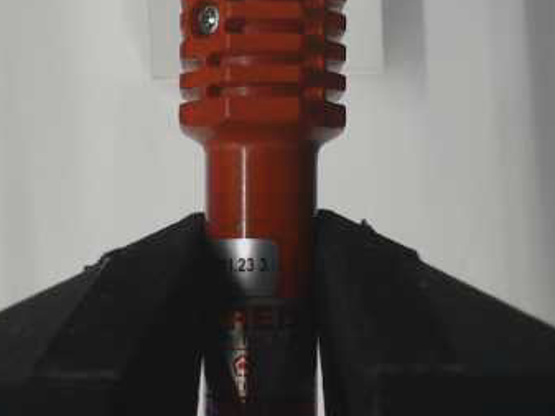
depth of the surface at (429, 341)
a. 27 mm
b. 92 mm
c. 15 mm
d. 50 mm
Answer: b
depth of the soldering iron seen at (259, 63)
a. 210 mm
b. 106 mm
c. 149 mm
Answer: c
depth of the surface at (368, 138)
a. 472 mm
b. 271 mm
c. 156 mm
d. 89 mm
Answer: b
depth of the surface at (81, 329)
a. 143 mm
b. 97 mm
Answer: b
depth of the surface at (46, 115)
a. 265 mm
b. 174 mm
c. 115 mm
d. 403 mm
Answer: a
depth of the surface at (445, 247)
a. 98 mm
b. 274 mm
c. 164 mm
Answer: b
